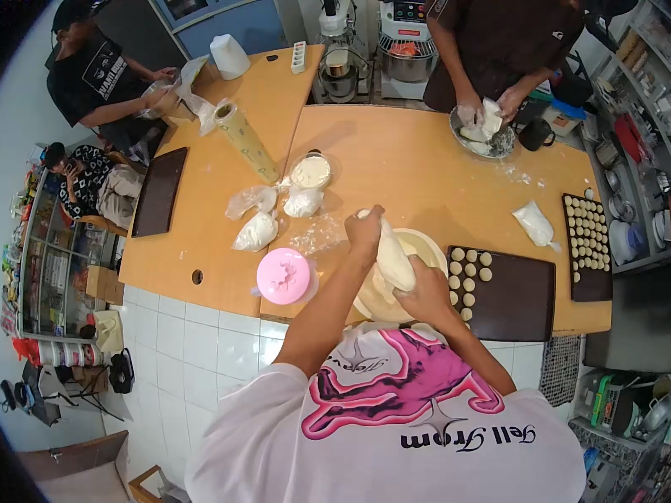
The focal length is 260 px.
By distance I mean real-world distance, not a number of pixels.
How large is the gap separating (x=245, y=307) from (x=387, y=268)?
1.553 feet

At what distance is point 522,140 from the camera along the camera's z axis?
0.661 m

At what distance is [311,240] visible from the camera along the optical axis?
2.302 ft

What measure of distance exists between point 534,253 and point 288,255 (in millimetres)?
664

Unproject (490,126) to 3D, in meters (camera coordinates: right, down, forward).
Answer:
(0.452, -0.378, 0.596)

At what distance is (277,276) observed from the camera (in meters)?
0.517

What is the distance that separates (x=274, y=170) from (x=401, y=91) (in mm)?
1265

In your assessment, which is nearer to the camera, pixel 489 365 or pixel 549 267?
pixel 489 365

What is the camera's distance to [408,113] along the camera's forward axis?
745mm

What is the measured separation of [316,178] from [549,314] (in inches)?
31.69

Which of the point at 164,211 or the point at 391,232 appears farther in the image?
the point at 164,211

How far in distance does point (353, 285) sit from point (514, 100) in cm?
69.3

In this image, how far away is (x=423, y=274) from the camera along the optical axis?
37.5cm

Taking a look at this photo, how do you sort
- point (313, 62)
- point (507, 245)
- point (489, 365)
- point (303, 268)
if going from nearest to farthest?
point (489, 365) < point (303, 268) < point (507, 245) < point (313, 62)

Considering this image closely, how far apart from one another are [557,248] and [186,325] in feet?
6.395

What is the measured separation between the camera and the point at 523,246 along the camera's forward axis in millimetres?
585

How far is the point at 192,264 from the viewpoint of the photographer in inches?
29.58

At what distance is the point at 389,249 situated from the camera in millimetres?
410

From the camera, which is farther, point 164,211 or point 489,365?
point 164,211

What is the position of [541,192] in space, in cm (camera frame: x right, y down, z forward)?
(66.3, -19.8, 62.5)

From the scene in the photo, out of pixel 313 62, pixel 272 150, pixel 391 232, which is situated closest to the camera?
pixel 391 232

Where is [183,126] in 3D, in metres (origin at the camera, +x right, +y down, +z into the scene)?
(-0.717, -0.572, 0.936)

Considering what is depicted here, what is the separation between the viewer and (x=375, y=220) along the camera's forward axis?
451 mm
